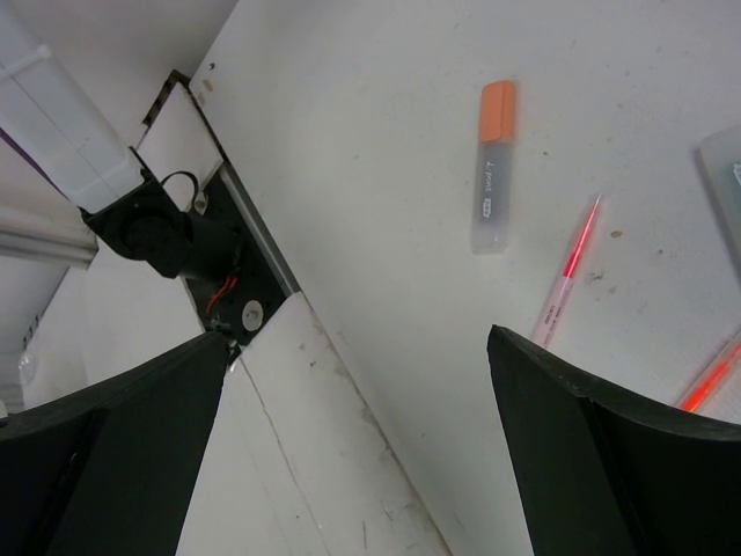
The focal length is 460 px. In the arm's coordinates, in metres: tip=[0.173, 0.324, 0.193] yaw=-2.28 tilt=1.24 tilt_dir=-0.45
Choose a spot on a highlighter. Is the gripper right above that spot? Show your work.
Highlighter: pixel (496, 162)
Spot straight below the gripper: (530, 371)
Offset right in the image ≈ -0.003 m
Offset up in the image ≈ 0.136 m
Image right, in the arm's axes = (cos(yaw), sin(yaw)) = (cos(-2.28), sin(-2.28)) = (-0.651, -0.759)
Image up, in the arm's axes = (-sin(yaw), cos(yaw)) = (0.759, -0.651)
Move = offset right × image right + offset up × image up = -0.003 × (-0.651, -0.759) + 0.136 × (0.759, -0.651) = (0.105, -0.086) m
Goal = tip + move = (0.173, 0.324) + (0.105, -0.086) = (0.278, 0.238) m
Distance to move = √(0.105² + (-0.086)²) = 0.136 m
Lined up (within 0.02 m)? 0.136 ≥ 0.02, so no
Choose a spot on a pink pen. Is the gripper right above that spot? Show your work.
Pink pen: pixel (567, 272)
Spot straight below the gripper: (530, 371)
Offset right in the image ≈ 0.030 m
Offset up in the image ≈ 0.054 m
Image right, in the arm's axes = (cos(yaw), sin(yaw)) = (cos(-2.28), sin(-2.28)) = (-0.651, -0.759)
Image up, in the arm's axes = (-sin(yaw), cos(yaw)) = (0.759, -0.651)
Move = offset right × image right + offset up × image up = 0.030 × (-0.651, -0.759) + 0.054 × (0.759, -0.651) = (0.021, -0.058) m
Goal = tip + move = (0.173, 0.324) + (0.021, -0.058) = (0.194, 0.266) m
Distance to move = √(0.021² + (-0.058)²) = 0.062 m
Lined up (within 0.02 m)? 0.062 ≥ 0.02, so no
